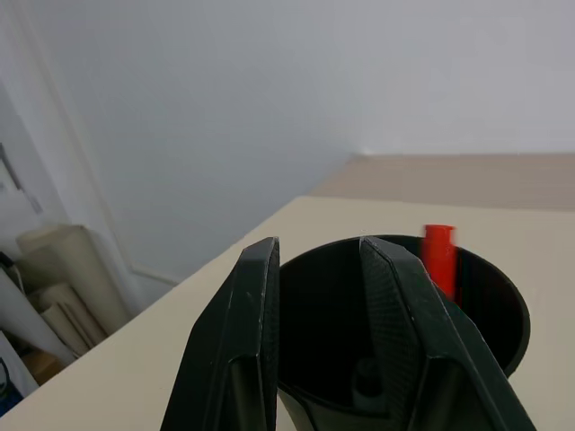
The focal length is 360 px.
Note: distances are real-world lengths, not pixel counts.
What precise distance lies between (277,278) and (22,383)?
118.9cm

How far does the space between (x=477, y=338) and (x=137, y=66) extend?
906 millimetres

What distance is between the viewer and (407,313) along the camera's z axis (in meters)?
0.062

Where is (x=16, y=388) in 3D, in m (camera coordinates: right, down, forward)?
(-0.716, 0.459, 0.919)

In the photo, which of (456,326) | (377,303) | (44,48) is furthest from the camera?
(44,48)

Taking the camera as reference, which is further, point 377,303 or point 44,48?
point 44,48

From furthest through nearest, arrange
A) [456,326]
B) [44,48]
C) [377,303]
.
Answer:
1. [44,48]
2. [377,303]
3. [456,326]

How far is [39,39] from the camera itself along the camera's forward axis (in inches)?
36.16

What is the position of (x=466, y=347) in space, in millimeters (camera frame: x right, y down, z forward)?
(29, 22, 57)

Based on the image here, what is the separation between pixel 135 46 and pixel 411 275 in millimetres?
885

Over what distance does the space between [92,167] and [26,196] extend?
30.7 centimetres

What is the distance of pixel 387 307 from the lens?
0.072 metres

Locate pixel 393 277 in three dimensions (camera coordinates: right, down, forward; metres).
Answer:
(0.021, 0.012, 0.070)

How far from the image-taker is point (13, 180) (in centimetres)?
114.8

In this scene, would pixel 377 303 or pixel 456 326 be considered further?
pixel 377 303

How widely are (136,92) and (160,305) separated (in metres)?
0.666

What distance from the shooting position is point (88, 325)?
1.168 metres

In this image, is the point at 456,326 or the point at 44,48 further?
the point at 44,48

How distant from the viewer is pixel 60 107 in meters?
1.012

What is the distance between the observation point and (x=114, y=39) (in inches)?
31.36

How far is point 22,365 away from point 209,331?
1191 mm

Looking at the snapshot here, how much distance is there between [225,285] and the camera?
71 mm

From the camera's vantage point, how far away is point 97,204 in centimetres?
114.5
